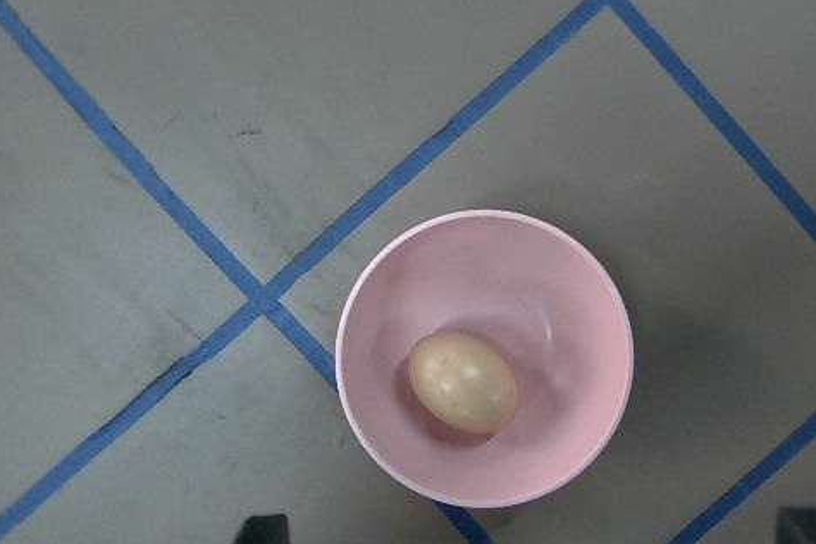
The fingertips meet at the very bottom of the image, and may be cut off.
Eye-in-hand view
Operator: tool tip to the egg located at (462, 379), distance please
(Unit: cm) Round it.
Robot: 20 cm.
